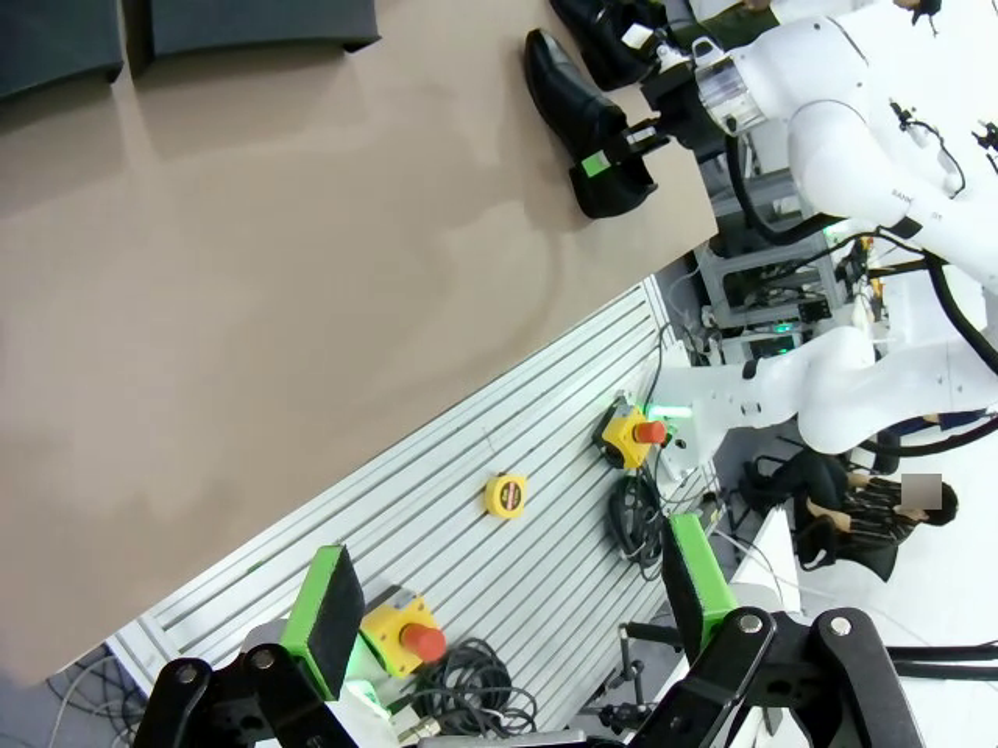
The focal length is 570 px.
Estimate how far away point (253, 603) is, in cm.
52.9
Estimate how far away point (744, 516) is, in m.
2.943
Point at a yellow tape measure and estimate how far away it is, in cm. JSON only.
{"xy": [502, 496], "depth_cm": 74.9}
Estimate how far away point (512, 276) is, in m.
0.623
